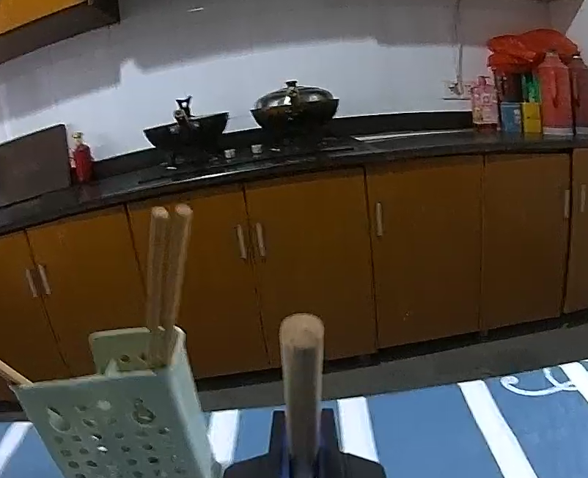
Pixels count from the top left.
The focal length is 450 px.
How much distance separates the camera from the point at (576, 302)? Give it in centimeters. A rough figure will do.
157cm
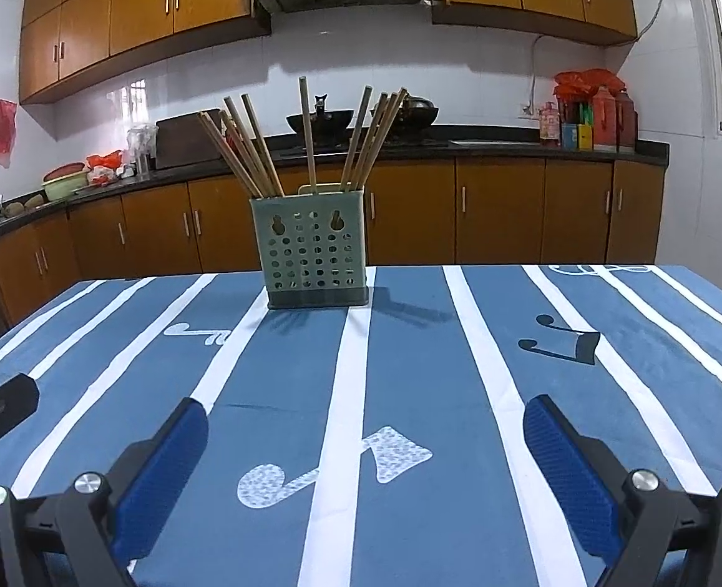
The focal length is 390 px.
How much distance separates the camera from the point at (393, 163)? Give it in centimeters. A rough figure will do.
148cm
